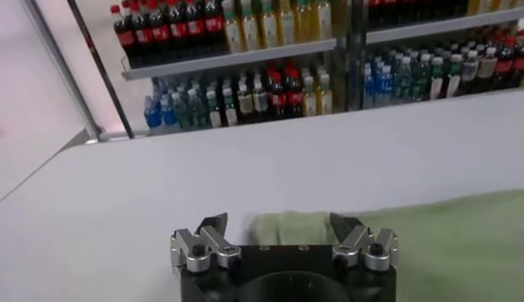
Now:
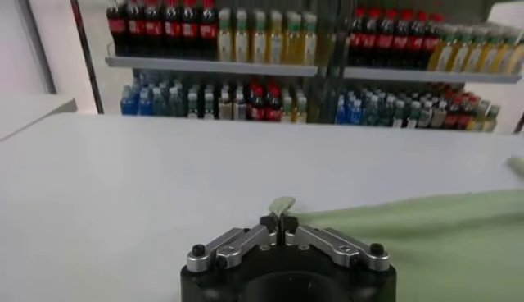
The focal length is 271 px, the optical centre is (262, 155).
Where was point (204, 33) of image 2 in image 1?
[210, 27]
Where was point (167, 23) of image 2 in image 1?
[172, 25]
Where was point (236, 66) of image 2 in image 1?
[249, 54]
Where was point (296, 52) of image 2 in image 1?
[310, 27]
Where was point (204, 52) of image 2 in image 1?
[214, 46]
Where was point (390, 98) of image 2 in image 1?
[424, 57]
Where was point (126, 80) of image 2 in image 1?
[146, 90]
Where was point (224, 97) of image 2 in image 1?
[242, 89]
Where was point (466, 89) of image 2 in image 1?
[520, 26]
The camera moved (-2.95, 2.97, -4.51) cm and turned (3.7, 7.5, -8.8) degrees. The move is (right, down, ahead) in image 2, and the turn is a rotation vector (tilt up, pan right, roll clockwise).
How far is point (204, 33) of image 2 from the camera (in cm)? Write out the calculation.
Same point in image 1: (210, 27)
Lens distortion: small
Corrected for the turn = (210, 27) rotated by (-3.7, -7.5, 8.8) degrees = (194, 35)
Shift in x = 194 - 204 = -10 px
Pixels from centre = 194 - 262 = -68 px
Depth = (focal length * move right - pixels from centre * move ahead) / shift = (271 * (-2.95) - (-68) * (-4.51)) / (-10) = (-799.45 - 306.68) / (-10) = -1106.13 / (-10) = 110.6 cm
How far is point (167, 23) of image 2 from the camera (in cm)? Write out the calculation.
Same point in image 1: (172, 25)
Lens distortion: small
Corrected for the turn = (172, 25) rotated by (-3.7, -7.5, 8.8) degrees = (155, 25)
Shift in x = 155 - 167 = -12 px
Pixels from centre = 155 - 262 = -107 px
Depth = (focal length * move right - pixels from centre * move ahead) / shift = (271 * (-2.95) - (-107) * (-4.51)) / (-12) = (-799.45 - 482.57) / (-12) = -1282.02 / (-12) = 106.8 cm
